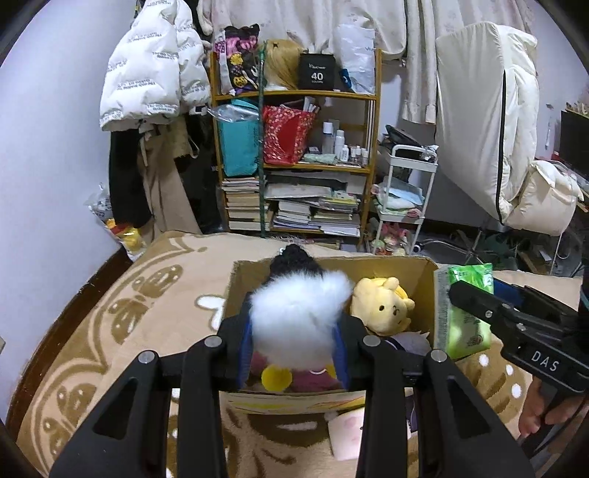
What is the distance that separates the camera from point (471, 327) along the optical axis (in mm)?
119

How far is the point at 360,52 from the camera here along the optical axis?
2.095ft

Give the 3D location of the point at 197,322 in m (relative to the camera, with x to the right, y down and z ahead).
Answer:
(-0.137, 0.120, 0.295)

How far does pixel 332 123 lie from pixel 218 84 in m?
0.524

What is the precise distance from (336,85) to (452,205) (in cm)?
100.5

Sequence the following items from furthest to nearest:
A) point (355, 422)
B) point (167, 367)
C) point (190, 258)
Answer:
point (190, 258) → point (355, 422) → point (167, 367)

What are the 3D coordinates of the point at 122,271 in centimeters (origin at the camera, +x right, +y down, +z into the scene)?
(-93.0, 17.6, 98.7)

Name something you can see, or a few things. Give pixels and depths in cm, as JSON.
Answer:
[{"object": "beige patterned rug", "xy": [154, 305], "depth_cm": 31.3}, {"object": "open cardboard box", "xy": [423, 283], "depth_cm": 26.3}, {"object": "yellow plush bear", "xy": [381, 309], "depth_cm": 23.5}, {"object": "fluffy white plush toy", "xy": [299, 312], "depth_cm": 8.4}]

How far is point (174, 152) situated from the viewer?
0.858m

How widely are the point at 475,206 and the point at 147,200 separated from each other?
6.151 feet

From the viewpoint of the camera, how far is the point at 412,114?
82.2cm

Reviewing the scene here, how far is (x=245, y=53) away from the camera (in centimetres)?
67.2

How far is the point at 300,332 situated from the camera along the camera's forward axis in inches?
3.20

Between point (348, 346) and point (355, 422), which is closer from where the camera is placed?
point (348, 346)

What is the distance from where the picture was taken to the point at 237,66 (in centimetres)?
69.1

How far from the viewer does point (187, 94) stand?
66.3 cm

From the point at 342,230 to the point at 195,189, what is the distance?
75.1 centimetres

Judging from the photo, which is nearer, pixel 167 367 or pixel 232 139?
pixel 167 367
